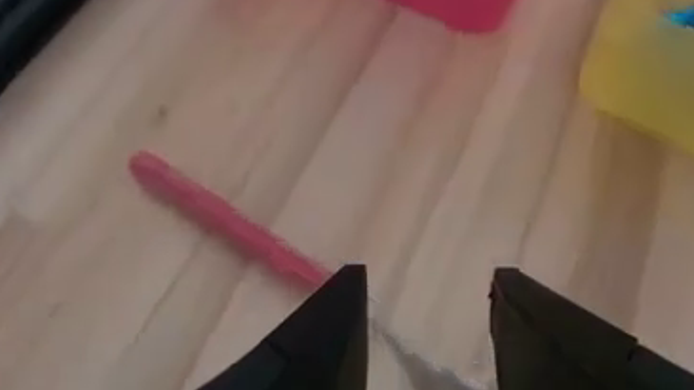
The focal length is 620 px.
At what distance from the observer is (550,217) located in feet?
0.829

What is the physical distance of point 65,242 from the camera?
0.239 m

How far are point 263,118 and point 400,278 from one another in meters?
0.091

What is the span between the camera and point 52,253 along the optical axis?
0.237m

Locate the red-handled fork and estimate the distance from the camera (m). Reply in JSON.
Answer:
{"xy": [250, 244], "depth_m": 0.234}

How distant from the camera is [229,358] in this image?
0.222 meters

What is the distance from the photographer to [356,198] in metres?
0.253

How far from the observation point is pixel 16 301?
0.747ft

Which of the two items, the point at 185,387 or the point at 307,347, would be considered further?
the point at 185,387

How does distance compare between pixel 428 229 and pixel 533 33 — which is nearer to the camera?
pixel 428 229

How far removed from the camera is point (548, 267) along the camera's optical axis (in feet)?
0.795

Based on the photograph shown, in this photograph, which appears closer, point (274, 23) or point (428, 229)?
point (428, 229)

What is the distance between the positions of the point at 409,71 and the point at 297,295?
0.118m

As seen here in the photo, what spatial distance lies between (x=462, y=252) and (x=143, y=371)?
0.413 ft

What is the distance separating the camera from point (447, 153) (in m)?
0.265

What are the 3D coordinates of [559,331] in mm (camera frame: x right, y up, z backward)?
(28, -18, -78)

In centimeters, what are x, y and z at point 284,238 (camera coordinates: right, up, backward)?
(-2.4, -1.7, -24.3)

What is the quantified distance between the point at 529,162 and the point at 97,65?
0.194 m
